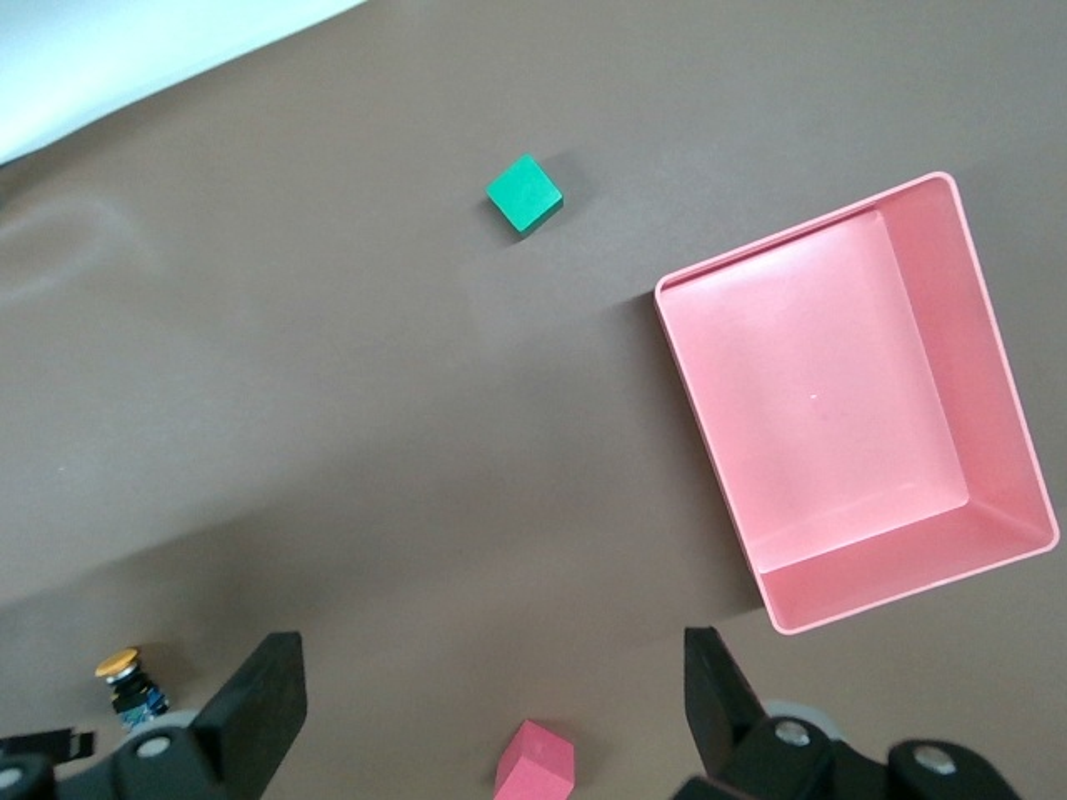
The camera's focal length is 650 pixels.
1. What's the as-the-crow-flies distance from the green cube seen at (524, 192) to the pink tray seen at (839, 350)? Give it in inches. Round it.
Around 13 inches
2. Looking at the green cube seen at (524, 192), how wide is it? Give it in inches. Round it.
Around 2 inches
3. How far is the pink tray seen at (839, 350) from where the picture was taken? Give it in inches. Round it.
Around 24 inches
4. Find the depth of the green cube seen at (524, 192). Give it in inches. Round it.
Around 22 inches
